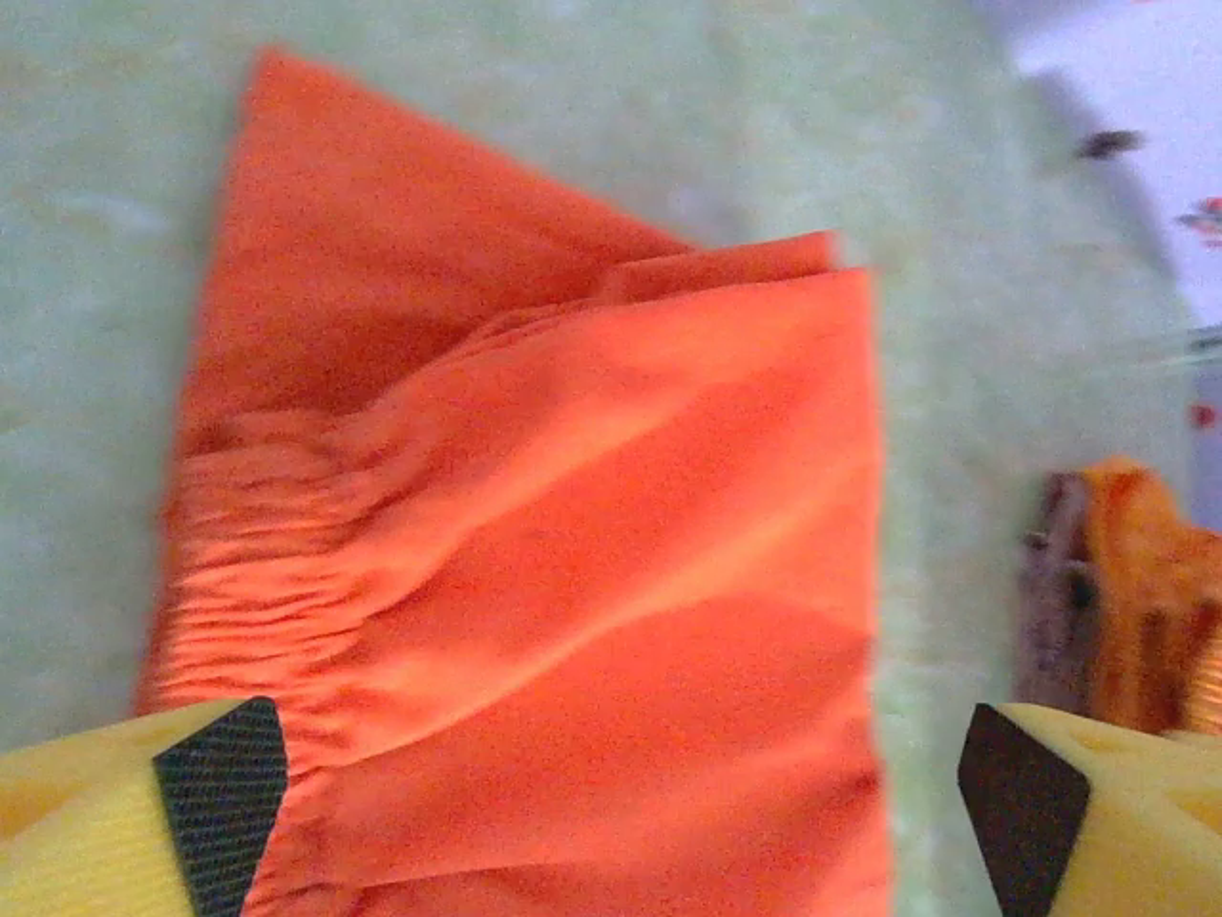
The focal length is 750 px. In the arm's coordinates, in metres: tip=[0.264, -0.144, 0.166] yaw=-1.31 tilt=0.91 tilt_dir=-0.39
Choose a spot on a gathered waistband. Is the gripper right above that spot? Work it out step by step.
Gathered waistband: pixel (249, 575)
Going straight down, the gripper lands at: (338, 638)
Offset right in the image ≈ -0.022 m
Offset up in the image ≈ 0.014 m
Image right, in the arm's axes = (cos(yaw), sin(yaw)) = (cos(-1.31), sin(-1.31)) = (0.258, -0.966)
Image up, in the arm's axes = (-sin(yaw), cos(yaw)) = (0.966, 0.258)
Move = offset right * image right + offset up * image up = -0.022 * (0.258, -0.966) + 0.014 * (0.966, 0.258) = (0.008, 0.025) m
New position = tip + move = (0.264, -0.144) + (0.008, 0.025) = (0.272, -0.119) m
Length of the move = sqrt(0.008^2 + 0.025^2) = 0.026 m
Lined up (within 0.02 m)? 0.026 >= 0.02, so no
